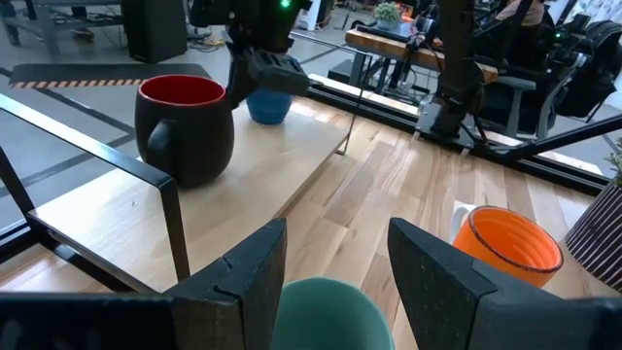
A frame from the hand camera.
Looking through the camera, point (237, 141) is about 47 cm away.
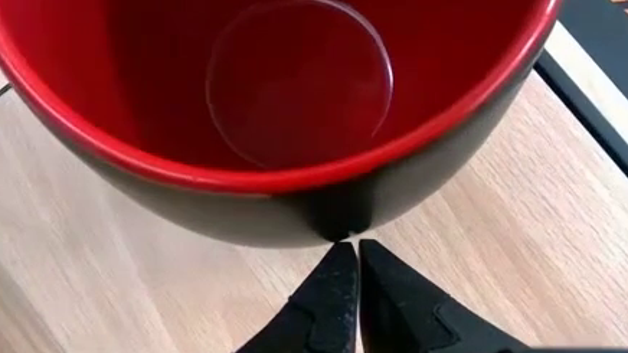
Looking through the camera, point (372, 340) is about 8 cm away.
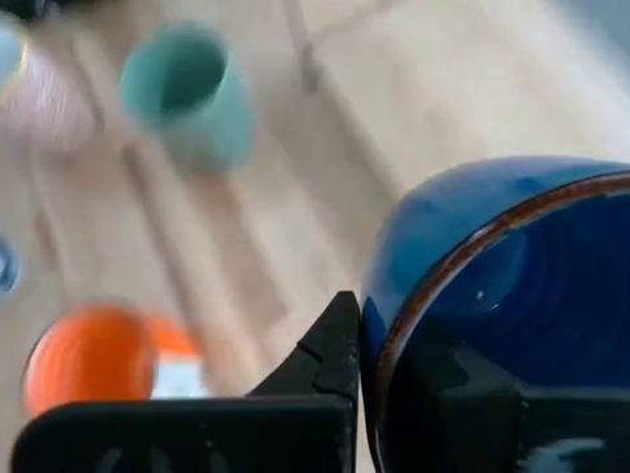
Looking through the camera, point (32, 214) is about 42 cm away.
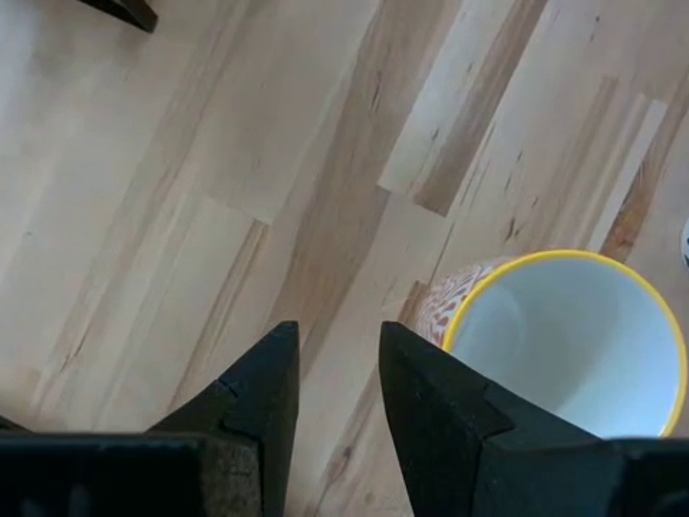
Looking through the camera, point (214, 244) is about 27 cm away.
